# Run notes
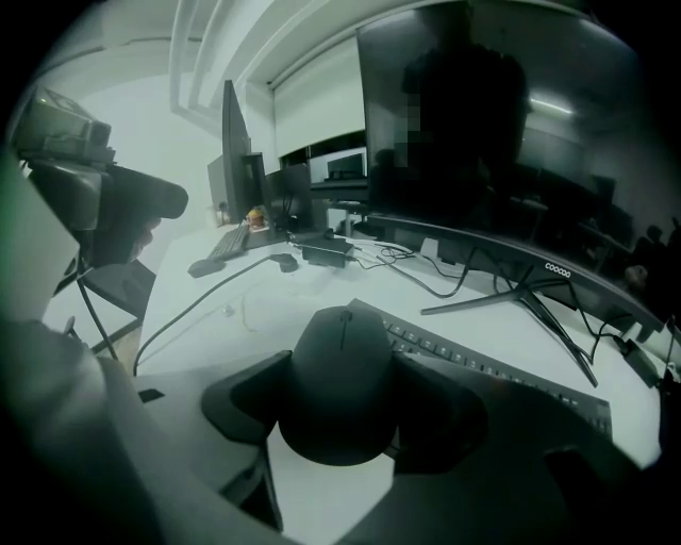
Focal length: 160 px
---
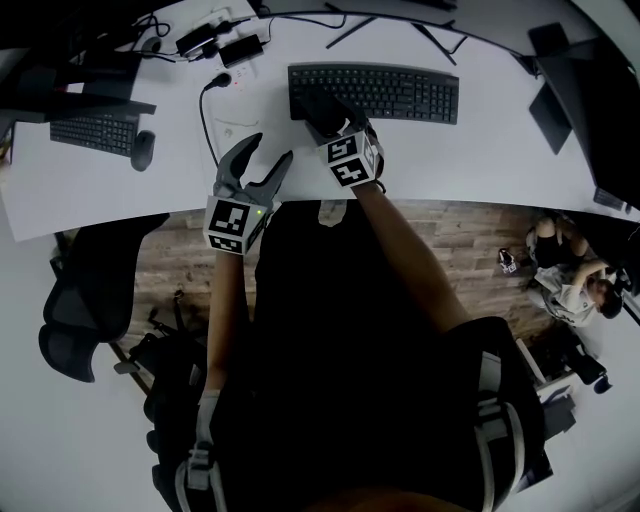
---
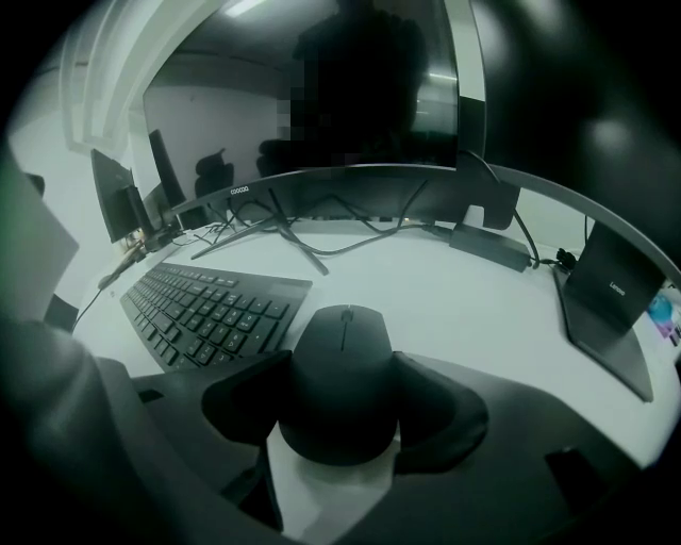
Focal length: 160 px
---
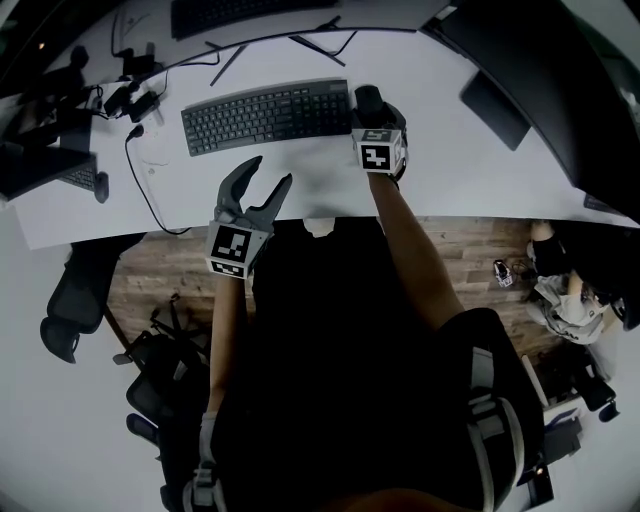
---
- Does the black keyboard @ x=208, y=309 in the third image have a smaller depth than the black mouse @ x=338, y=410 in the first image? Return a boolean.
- false
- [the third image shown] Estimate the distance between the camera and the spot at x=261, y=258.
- ~24.5 centimeters
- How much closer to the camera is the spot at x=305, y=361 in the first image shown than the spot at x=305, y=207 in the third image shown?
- 25.1 centimeters
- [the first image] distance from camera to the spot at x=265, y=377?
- ~7.8 centimeters
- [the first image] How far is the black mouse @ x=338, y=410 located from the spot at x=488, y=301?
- ~29.0 centimeters
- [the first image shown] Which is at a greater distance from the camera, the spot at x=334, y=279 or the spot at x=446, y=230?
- the spot at x=334, y=279
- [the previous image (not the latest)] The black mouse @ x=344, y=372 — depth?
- ~8.7 centimeters
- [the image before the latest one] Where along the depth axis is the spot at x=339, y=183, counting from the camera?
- ~29.4 centimeters
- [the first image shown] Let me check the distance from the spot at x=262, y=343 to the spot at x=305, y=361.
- ~13.2 centimeters
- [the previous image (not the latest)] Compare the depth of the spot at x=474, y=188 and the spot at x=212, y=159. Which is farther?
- the spot at x=474, y=188
